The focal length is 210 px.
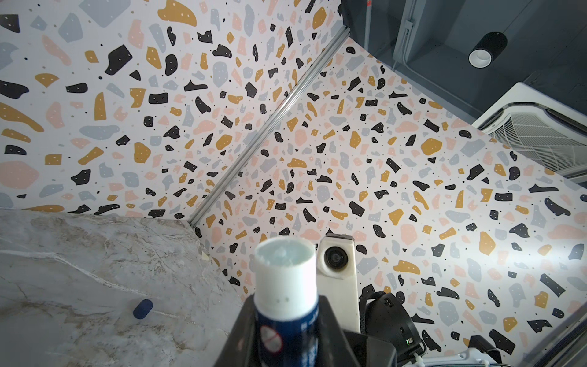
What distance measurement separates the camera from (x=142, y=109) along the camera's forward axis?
0.474 metres

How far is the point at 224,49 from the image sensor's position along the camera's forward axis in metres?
0.522

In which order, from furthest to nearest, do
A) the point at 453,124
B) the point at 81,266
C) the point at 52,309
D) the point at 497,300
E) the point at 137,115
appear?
the point at 453,124
the point at 497,300
the point at 137,115
the point at 81,266
the point at 52,309

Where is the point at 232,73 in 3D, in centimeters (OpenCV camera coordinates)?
(-16.1, -31.6, 57.9)

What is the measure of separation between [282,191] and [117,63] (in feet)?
1.814

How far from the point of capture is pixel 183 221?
0.789 m

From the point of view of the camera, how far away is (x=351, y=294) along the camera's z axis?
185 millimetres

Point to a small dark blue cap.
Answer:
(143, 309)

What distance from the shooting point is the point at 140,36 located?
0.393 meters

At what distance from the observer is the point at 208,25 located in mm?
462

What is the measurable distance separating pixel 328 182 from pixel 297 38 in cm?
45.9

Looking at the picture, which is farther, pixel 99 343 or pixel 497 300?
pixel 497 300

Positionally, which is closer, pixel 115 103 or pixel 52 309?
pixel 52 309

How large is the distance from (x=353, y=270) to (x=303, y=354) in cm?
13.5

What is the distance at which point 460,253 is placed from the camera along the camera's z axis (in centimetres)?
62.2

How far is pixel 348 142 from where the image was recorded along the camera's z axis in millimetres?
763

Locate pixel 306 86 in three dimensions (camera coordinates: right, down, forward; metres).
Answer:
(0.066, -0.396, 0.812)

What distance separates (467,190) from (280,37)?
734mm
